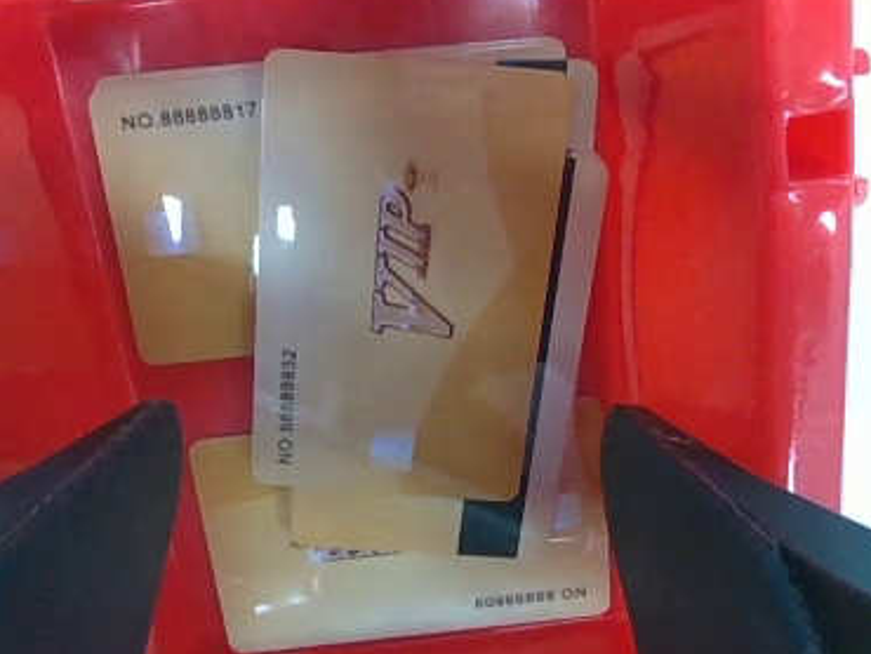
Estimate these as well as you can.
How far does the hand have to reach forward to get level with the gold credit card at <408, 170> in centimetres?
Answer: 4.7
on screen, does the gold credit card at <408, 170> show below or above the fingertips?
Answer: above
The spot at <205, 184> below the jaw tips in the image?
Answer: no
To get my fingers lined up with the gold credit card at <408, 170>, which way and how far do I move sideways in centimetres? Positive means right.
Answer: 0.3
